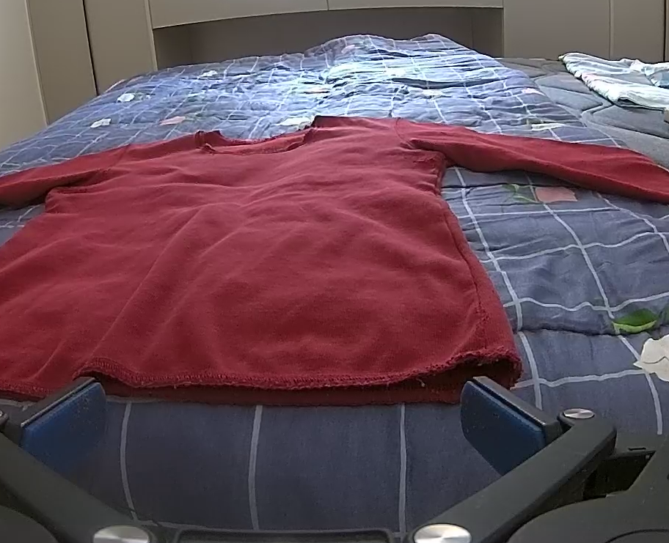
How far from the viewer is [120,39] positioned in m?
1.914

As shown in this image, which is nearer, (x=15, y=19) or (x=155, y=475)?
(x=155, y=475)

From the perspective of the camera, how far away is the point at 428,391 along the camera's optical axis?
26.3 centimetres

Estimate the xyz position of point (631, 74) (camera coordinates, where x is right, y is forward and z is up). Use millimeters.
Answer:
(735, 1131, 465)

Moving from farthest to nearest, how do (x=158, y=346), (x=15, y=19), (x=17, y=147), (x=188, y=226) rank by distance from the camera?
(x=15, y=19), (x=17, y=147), (x=188, y=226), (x=158, y=346)

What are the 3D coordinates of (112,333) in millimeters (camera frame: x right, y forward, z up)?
(-123, 288, -36)

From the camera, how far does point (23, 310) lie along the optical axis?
33.3 cm

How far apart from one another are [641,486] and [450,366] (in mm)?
198

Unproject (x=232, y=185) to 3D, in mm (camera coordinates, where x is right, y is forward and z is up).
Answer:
(-104, 554, 89)

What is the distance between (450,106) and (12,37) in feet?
6.042

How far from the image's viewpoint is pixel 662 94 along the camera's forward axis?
38.92 inches

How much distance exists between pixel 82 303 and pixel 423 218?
253 mm

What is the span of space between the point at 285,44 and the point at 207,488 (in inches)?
83.20

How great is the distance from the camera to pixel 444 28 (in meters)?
1.993

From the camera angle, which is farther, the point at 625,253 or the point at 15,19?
the point at 15,19

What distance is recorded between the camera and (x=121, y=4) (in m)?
1.847

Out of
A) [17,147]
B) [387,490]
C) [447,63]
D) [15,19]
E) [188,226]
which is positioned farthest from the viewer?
[15,19]

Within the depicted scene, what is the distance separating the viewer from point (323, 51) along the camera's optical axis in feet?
4.807

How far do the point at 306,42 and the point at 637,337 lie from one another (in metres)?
2.038

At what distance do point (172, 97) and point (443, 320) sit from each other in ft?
3.130

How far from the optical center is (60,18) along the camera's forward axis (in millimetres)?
1856

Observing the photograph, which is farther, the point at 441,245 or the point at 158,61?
the point at 158,61

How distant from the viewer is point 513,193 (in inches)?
18.79
